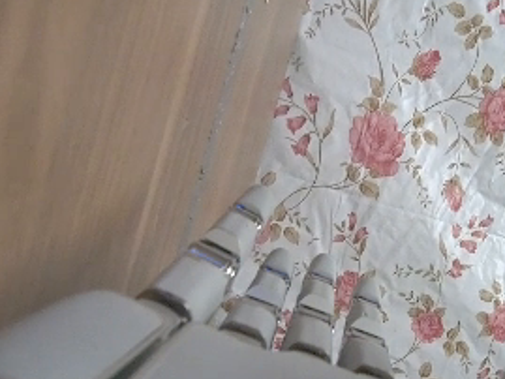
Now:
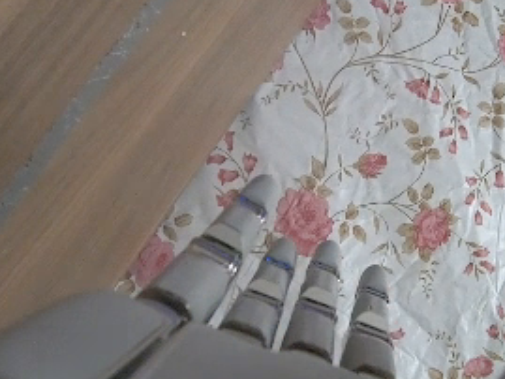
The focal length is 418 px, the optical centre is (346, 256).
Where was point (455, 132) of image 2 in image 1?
[502, 0]
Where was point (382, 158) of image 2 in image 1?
[434, 54]
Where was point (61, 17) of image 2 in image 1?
[213, 35]
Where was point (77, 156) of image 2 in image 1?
[218, 155]
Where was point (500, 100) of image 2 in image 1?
out of view
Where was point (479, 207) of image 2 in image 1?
out of view
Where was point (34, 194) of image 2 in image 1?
[202, 201]
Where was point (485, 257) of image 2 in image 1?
out of view
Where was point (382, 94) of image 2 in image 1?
out of view
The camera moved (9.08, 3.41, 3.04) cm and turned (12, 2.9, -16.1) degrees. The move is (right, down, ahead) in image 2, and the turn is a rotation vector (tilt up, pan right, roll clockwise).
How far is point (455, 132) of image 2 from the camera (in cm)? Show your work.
In image 1: (502, 0)
Lens distortion: small, but non-square pixels can throw off triangulation
Estimated depth ≈ 60.4 cm
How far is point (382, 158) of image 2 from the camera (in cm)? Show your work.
In image 1: (434, 54)
Lens distortion: small, but non-square pixels can throw off triangulation
Estimated depth ≈ 58.5 cm
